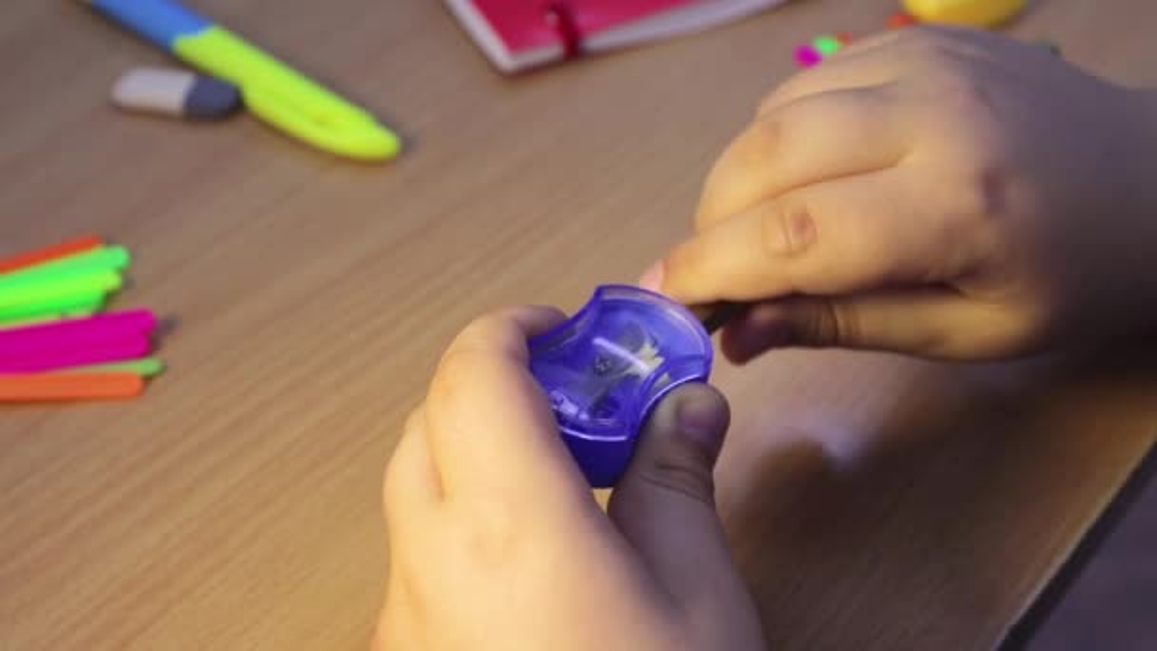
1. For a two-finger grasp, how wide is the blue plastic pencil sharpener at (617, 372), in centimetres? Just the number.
4.0
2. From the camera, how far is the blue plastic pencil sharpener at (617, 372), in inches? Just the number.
15.6
